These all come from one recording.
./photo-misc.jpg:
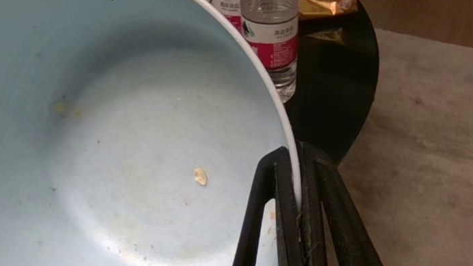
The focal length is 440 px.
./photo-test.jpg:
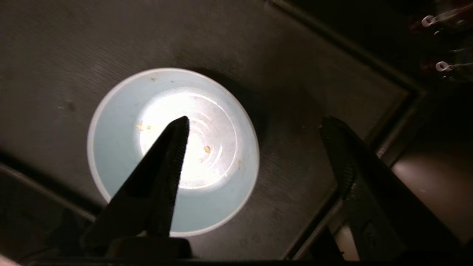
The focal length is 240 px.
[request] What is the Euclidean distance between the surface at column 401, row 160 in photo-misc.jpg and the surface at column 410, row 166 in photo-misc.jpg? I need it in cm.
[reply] 2.7 cm
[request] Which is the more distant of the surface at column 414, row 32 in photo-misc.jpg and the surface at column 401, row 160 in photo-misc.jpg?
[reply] the surface at column 414, row 32 in photo-misc.jpg
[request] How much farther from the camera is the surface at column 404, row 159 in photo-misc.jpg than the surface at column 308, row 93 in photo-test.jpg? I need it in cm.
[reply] 86.9 cm
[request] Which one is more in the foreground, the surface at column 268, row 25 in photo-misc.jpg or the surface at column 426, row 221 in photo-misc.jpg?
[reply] the surface at column 268, row 25 in photo-misc.jpg
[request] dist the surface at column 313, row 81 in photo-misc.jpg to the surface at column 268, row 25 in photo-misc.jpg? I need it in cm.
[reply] 15.3 cm
